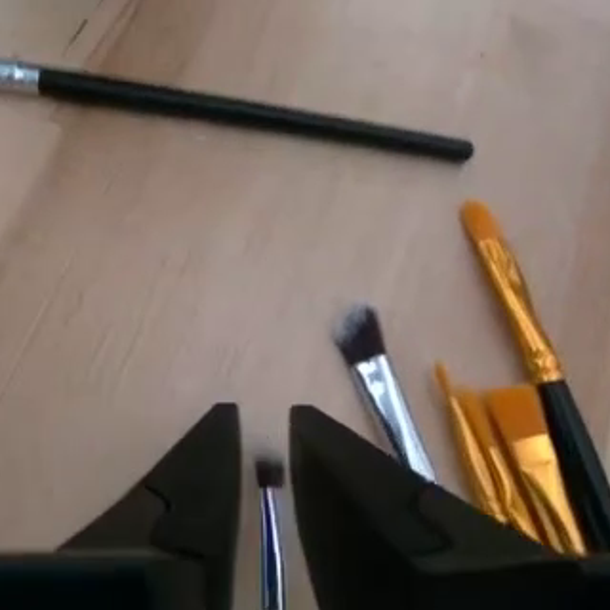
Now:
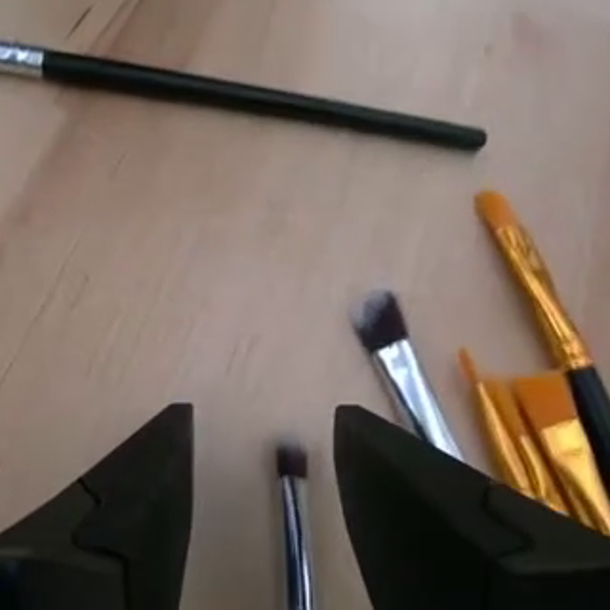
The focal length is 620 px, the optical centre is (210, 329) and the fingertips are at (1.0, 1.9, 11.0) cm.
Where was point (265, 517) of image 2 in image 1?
[247, 523]
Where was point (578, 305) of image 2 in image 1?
[554, 320]
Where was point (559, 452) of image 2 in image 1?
[527, 464]
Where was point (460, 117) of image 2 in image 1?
[449, 127]
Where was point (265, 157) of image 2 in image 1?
[256, 170]
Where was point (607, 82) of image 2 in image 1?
[601, 87]
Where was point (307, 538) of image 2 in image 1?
[280, 544]
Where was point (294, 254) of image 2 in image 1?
[280, 268]
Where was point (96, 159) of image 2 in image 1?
[90, 175]
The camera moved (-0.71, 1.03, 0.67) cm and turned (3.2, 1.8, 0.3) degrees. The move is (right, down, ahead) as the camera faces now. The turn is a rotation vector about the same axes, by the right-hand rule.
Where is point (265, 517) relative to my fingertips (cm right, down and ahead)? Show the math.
Same point in image 1: (247, 523)
Lens distortion: small
With the camera's turn undone = (247, 523) rotated by (-3.2, -1.8, -0.3) degrees = (229, 561)
Disparity in y = 561 - 517 = 44 px
Pixels from centre = 561 - 329 = 232 px
Depth = (focal length * move down - pixels from centre * move ahead) / disparity = (620 * 1.03 - 232 * 0.67) / 44 = (638.6 - 155.44) / 44 = 483.16 / 44 = 11.0 cm
Right of the camera = (x - centre x) * depth / focal length = (265 - 210) * 11.0 / 620 = 1.0 cm
Down from the camera = (y - centre y) * depth / focal length = (517 - 329) * 11.0 / 620 = 3.3 cm
Offset = (right, down, depth) - fingertips = (1.0, 3.3, 11.0) - (1.0, 1.9, 11.0) = (0.0, 1.4, 0.0) cm
Between the fingers? maybe
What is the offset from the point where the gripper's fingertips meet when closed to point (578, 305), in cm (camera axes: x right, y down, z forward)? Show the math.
Same point in image 1: (554, 320)
Lens distortion: small
With the camera's turn undone = (554, 320) rotated by (-3.2, -1.8, -0.3) degrees = (529, 353)
Disparity in x = 529 - 578 = -49 px
Pixels from centre = 529 - 210 = 319 px
Depth = (focal length * move right - pixels from centre * move ahead) / disparity = (620 * (-0.71) - 319 * 0.67) / (-49) = (-440.2 - 213.73) / (-49) = -653.93 / (-49) = 13.3 cm
Right of the camera = (x - centre x) * depth / focal length = (578 - 210) * 13.3 / 620 = 7.9 cm
Down from the camera = (y - centre y) * depth / focal length = (305 - 329) * 13.3 / 620 = -0.5 cm
Offset = (right, down, depth) - fingertips = (7.9, -0.5, 13.3) - (1.0, 1.9, 11.0) = (6.9, -2.4, 2.3) cm
Between the fingers? no
